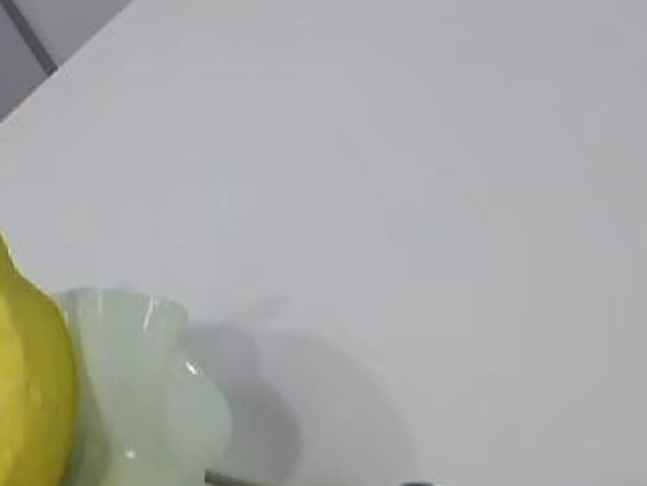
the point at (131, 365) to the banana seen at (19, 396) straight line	1.7 inches
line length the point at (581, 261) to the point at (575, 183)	1.9 inches
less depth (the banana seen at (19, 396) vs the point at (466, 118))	The banana seen at (19, 396)
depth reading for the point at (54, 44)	51.6 inches
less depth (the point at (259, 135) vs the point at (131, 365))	The point at (131, 365)
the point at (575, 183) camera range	16.3 inches
